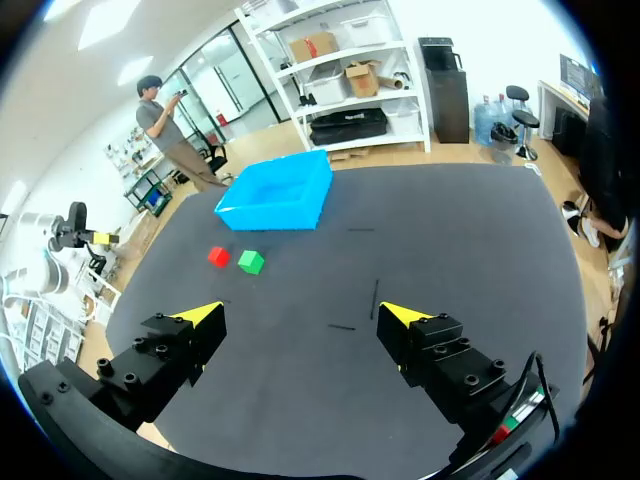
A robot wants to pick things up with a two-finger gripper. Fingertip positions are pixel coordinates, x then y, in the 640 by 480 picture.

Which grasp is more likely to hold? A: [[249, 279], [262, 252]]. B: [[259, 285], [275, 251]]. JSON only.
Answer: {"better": "A", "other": "misses"}

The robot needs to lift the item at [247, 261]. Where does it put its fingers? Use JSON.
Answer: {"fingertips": [[244, 281], [262, 249]]}

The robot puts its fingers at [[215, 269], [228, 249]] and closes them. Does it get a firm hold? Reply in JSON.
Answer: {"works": true}

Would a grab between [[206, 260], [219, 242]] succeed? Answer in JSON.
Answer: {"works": false, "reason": "misses"}

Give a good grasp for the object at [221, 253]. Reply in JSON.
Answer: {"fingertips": [[212, 268], [229, 248]]}

